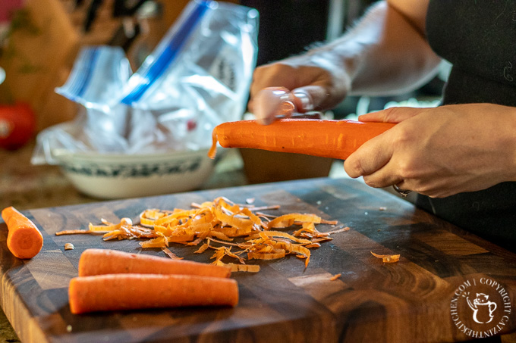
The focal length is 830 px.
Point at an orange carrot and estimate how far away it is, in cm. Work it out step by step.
Pixel: (299, 136)
Endpoints: (212, 136), (394, 124)
Size in the image = √((394 − 212)² + (136 − 124)²) = 182 px
Actual size ≈ 15.8 cm
Distance from the camera = focal length × actual size / size in the image = 830 × 15.8 / 182 = 72.1 cm
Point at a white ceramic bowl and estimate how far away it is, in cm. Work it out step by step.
Pixel: (135, 173)
Endpoints: (64, 173), (212, 170)
Size in the image = √((212 − 64)² + (173 − 170)²) = 148 px
Actual size ≈ 17.8 cm
Distance from the camera = focal length × actual size / size in the image = 830 × 17.8 / 148 = 99.8 cm
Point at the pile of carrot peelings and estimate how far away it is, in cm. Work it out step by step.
Pixel: (226, 231)
Endpoints: (58, 233), (347, 229)
Size in the image = √((347 − 58)² + (233 − 229)²) = 289 px
Actual size ≈ 25.4 cm
Distance from the camera = focal length × actual size / size in the image = 830 × 25.4 / 289 = 72.9 cm
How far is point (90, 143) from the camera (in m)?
1.018
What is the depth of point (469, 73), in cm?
77.1
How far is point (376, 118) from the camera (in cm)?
69.0
